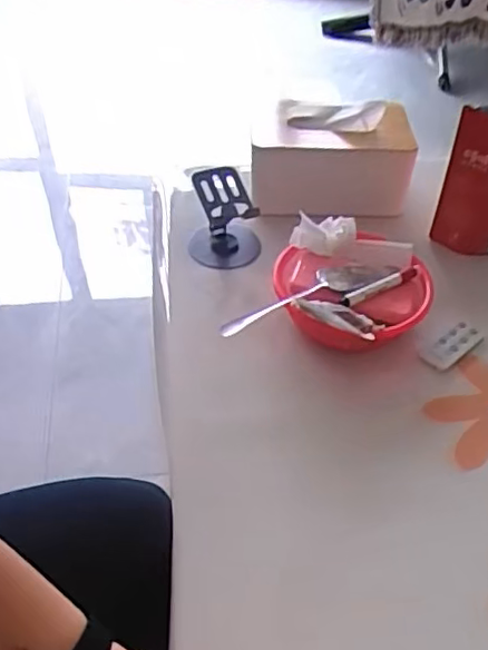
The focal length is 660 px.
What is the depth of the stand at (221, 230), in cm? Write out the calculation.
Edges: (225, 166), (225, 270)
Actual span: about 13.0 cm
Span in the image = 270 - 166 = 104 px
Depth = focal length * actual span / span in the image = 660 * 13.0 / 104 = 82.5 cm
